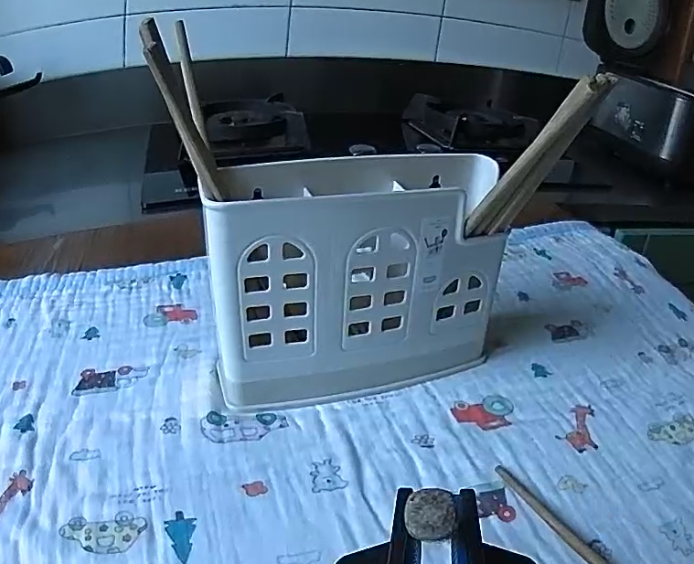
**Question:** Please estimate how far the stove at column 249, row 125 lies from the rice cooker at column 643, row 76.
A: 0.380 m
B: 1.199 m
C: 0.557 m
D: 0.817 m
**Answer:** D

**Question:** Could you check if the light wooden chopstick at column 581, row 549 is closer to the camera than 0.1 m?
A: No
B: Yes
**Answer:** A

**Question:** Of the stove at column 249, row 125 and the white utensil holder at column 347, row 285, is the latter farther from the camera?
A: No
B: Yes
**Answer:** A

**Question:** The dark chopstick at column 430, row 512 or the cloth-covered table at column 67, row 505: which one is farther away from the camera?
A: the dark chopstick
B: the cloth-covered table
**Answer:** B

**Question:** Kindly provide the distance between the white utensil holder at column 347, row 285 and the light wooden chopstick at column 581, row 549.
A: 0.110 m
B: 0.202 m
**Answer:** B

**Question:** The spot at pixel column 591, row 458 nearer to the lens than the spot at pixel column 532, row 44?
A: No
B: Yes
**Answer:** B

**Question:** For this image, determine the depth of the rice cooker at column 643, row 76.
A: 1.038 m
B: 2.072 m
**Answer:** A

